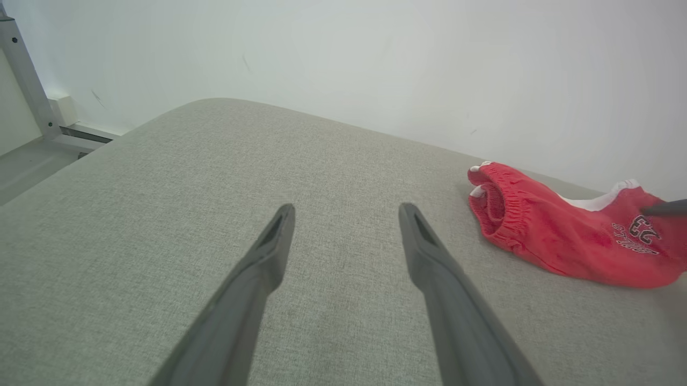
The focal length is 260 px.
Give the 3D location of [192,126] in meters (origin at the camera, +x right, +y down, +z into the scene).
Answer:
(-0.224, -0.114, 0.376)

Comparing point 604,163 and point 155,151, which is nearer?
point 155,151

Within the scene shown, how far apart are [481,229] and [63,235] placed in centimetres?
40.1

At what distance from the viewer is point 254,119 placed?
0.422 metres

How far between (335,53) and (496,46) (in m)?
0.346

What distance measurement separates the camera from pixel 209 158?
0.312m

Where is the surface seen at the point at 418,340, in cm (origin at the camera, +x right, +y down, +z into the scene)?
(5.6, 10.5, 20.0)

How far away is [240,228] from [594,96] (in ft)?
2.578

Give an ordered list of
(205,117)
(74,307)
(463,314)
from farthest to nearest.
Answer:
(205,117), (74,307), (463,314)

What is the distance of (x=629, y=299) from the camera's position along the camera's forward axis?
26.6cm

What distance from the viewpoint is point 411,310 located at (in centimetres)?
21.4

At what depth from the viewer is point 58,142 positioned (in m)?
0.698

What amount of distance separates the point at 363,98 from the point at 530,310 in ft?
1.815

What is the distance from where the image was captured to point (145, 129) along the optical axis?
364mm

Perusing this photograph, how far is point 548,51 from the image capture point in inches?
20.98

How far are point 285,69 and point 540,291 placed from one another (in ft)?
2.125

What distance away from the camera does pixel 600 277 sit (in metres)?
0.261

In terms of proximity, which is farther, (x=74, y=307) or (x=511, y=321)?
(x=511, y=321)

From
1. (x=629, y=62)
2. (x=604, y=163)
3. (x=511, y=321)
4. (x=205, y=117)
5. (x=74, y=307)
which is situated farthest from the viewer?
(x=604, y=163)

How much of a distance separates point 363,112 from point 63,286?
0.615 meters

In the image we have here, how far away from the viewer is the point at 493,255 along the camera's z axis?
272mm

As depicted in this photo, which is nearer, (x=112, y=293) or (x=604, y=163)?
(x=112, y=293)

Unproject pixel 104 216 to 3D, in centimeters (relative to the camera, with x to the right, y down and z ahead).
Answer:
(-22.0, 1.2, 22.9)
